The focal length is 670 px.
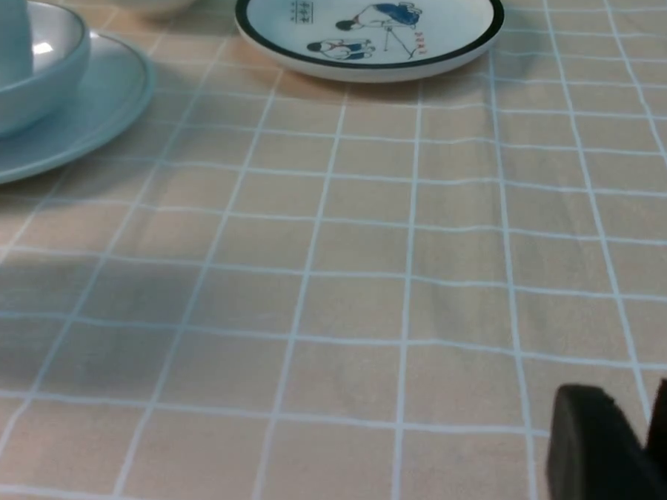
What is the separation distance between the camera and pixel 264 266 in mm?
324

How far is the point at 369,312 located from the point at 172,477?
0.106 metres

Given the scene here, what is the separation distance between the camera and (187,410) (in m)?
0.265

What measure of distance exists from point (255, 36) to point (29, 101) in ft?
0.518

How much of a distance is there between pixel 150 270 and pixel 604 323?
0.209m

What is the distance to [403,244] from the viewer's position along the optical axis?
332 mm

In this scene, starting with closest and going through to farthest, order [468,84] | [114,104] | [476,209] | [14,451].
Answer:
[14,451] < [476,209] < [114,104] < [468,84]

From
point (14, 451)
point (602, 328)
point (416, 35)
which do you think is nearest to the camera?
point (14, 451)

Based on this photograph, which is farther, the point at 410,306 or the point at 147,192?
the point at 147,192

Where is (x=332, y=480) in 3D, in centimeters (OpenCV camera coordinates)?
(0.0, 8.3, 24.1)

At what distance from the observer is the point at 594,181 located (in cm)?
36.6

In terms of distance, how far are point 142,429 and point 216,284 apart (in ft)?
0.257

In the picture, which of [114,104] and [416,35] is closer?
[114,104]

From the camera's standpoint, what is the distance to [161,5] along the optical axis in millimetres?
490

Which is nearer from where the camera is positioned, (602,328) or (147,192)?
(602,328)

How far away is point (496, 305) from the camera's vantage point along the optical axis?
300 mm

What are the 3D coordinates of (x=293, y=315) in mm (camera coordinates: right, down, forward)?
(-17, 29, 300)

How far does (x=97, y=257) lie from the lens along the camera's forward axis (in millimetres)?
331

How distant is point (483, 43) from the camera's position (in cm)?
44.2

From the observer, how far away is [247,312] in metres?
0.302

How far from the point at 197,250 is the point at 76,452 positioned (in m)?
0.112

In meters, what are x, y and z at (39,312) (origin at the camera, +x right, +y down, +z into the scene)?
(-0.128, 0.027, 0.306)

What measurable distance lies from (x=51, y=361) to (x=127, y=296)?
42 millimetres
